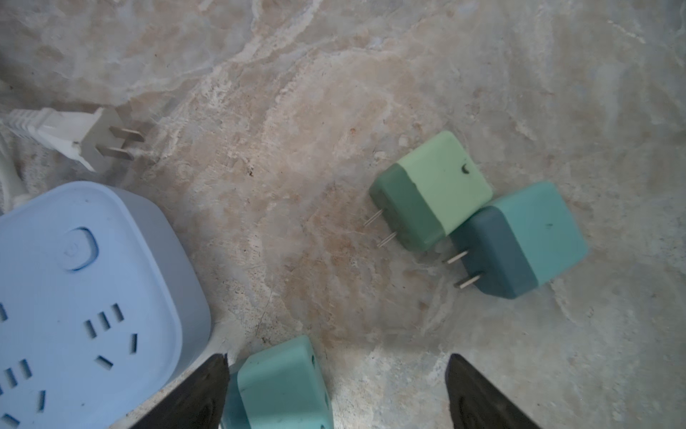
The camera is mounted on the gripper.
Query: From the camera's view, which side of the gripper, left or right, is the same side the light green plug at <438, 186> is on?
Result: Right
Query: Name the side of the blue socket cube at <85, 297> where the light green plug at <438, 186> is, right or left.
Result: Right
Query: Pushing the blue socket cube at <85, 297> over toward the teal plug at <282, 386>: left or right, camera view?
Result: Right
